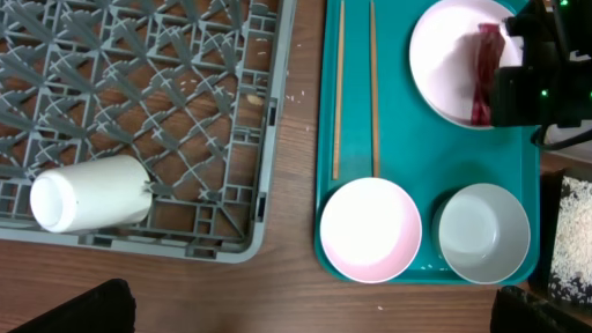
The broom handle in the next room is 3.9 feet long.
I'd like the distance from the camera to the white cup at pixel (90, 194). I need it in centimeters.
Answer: The depth is 34.9 cm.
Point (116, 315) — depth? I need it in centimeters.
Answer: 9.0 cm, roughly.
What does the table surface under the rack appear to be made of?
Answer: Brown wood
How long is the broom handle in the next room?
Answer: The broom handle is 3.9 feet long.
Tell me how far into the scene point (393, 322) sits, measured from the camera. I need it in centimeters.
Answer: 46.9 cm.
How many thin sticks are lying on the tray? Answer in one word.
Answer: Two
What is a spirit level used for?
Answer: A spirit level is used to check whether a surface is perfectly horizontal or vertical.
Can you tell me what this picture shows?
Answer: A grey dish rack with a white cup lying in it sits on a wooden table beside a teal tray holding pale dishes and two thin sticks, with black gripper parts at the edges.
